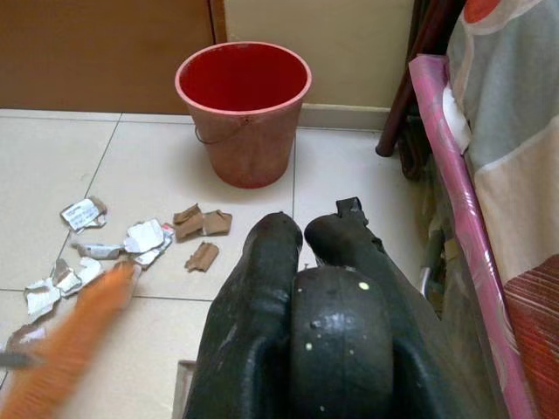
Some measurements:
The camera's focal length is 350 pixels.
farther from viewpoint the brush at pixel (65, 340) vs point (178, 215) = point (178, 215)
deeper object, point (531, 172) vs point (465, 302) = point (465, 302)
point (92, 293) depth (m) = 0.746
further back: point (320, 221) or point (134, 209) = point (134, 209)
point (519, 94) depth from viewpoint (m) = 0.485
line length the brush at pixel (65, 340) to point (178, 215) (m) = 0.357
estimated 3D distance, point (531, 172) to point (465, 302) (m) = 0.259
